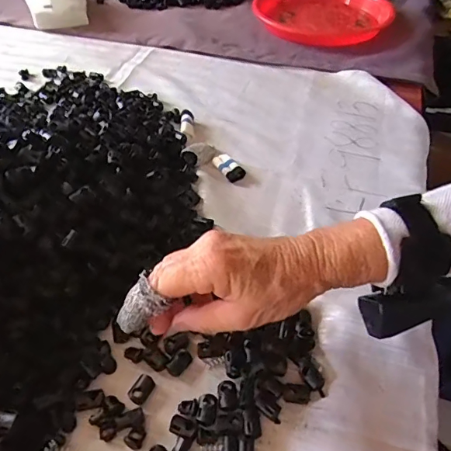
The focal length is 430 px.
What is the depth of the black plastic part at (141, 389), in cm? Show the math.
Opposite edges: (151, 376), (132, 402)
Actual size ≈ 2.4 cm
Size in pixels = √((151 − 132)² + (402 − 376)²) = 32 px
Depth = focal length × actual size / size in pixels = 430 × 2.4 / 32 = 32.2 cm
